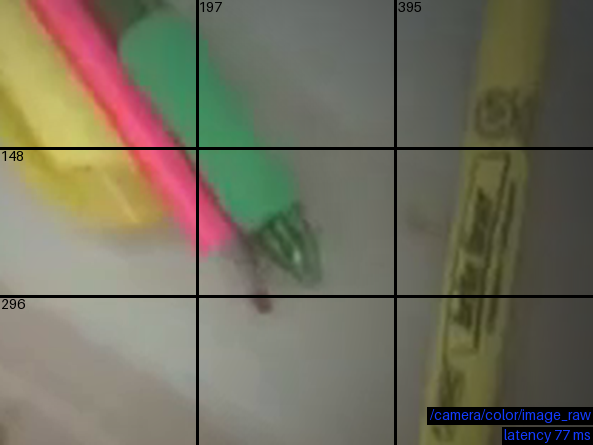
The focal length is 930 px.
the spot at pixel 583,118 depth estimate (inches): 5
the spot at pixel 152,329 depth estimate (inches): 6
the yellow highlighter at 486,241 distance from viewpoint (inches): 5
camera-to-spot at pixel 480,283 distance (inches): 5
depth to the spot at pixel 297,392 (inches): 6
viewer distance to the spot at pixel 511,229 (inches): 5
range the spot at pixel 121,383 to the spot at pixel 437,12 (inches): 3
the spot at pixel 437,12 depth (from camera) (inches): 5
